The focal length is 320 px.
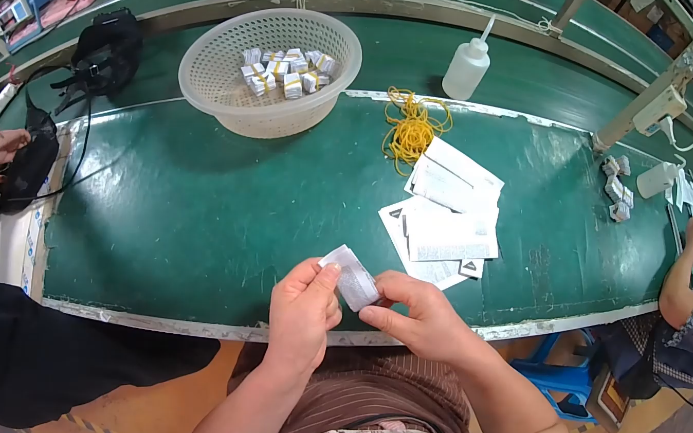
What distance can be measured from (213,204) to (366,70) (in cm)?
38.5

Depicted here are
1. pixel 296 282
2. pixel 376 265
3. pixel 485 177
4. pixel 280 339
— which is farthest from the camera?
pixel 485 177

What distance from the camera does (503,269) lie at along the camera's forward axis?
458 mm

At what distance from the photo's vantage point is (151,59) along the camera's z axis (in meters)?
0.53

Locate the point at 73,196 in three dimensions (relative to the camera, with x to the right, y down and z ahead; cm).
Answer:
(-51.5, -5.4, 43.9)

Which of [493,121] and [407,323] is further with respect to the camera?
[493,121]

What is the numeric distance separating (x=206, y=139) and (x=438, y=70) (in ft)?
1.54

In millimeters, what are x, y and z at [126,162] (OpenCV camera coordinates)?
(-387, -105, 463)

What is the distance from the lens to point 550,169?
1.721 feet

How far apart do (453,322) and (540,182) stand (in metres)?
0.39

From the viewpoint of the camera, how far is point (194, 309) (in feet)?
1.33

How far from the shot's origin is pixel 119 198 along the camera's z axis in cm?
44.2

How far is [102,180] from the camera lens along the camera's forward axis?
0.45 meters

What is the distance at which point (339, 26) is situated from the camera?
0.46 metres

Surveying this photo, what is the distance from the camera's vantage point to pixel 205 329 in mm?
396

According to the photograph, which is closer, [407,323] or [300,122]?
[407,323]

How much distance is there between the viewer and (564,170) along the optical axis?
53.0cm

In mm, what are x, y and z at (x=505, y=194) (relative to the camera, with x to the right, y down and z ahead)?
(276, -42, 501)

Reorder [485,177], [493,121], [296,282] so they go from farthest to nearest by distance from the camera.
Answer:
[493,121], [485,177], [296,282]

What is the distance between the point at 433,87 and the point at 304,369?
541mm

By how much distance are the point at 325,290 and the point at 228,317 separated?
19.4 cm

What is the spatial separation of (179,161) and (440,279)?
0.46 metres

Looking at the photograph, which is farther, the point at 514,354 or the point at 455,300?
the point at 514,354
